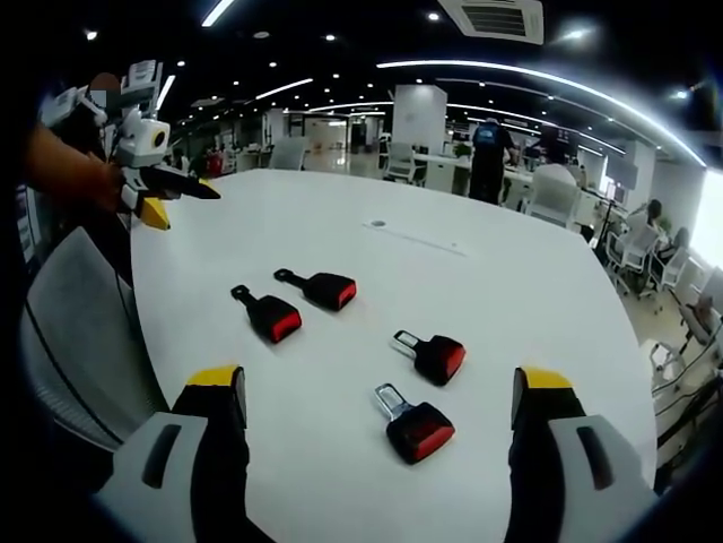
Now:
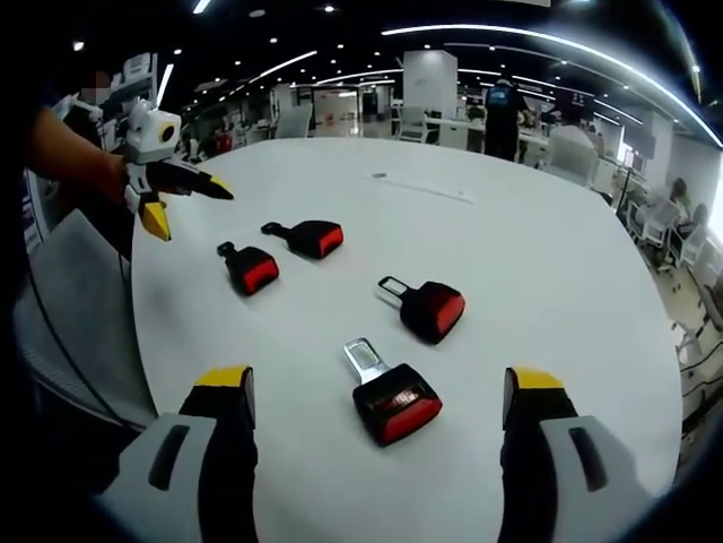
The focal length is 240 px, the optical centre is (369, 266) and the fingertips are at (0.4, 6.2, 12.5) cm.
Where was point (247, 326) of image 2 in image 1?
[277, 372]
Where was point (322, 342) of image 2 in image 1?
[349, 388]
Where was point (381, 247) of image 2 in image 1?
[389, 299]
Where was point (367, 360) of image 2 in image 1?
[394, 401]
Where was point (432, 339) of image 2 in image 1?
[440, 382]
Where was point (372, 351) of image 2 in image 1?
[397, 394]
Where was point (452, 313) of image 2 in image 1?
[457, 361]
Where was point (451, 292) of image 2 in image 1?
[455, 344]
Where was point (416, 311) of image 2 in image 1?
[428, 361]
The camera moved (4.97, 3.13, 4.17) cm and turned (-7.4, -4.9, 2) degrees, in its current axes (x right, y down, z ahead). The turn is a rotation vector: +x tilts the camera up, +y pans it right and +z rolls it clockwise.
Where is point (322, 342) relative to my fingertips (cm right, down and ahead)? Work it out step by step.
In image 1: (349, 388)
Lens distortion: small
Without the rotation = (349, 388) rotated by (7.4, 4.9, -2) degrees = (374, 351)
Disparity in x = 374 - 322 = 52 px
Pixels from centre = 374 - 369 = 5 px
Depth = (focal length * move right - pixels from centre * move ahead) / disparity = (240 * 4.97 - 5 * 4.17) / 52 = (1192.8 - 20.85) / 52 = 1171.95 / 52 = 22.5 cm
Right of the camera: about -4.7 cm
Down from the camera: about 7.5 cm
From the fingertips = (right, down, depth) - fingertips = (-4.7, 7.5, 22.5) - (0.4, 6.2, 12.5) = (-5.1, 1.3, 10.0) cm
Between the fingers? no
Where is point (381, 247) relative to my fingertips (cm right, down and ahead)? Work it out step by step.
In image 1: (389, 299)
Lens distortion: small
Without the rotation = (389, 299) rotated by (7.4, 4.9, -2) degrees = (410, 267)
Disparity in x = 410 - 381 = 29 px
Pixels from centre = 410 - 369 = 41 px
Depth = (focal length * move right - pixels from centre * move ahead) / disparity = (240 * 4.97 - 41 * 4.17) / 29 = (1192.8 - 170.97) / 29 = 1021.83 / 29 = 35.2 cm
Right of the camera = (x - centre x) * depth / focal length = (381 - 369) * 35.2 / 240 = 1.8 cm
Down from the camera = (y - centre y) * depth / focal length = (247 - 266) * 35.2 / 240 = -2.8 cm
From the fingertips = (right, down, depth) - fingertips = (1.8, -2.8, 35.2) - (0.4, 6.2, 12.5) = (1.4, -9.0, 22.7) cm
Between the fingers? no
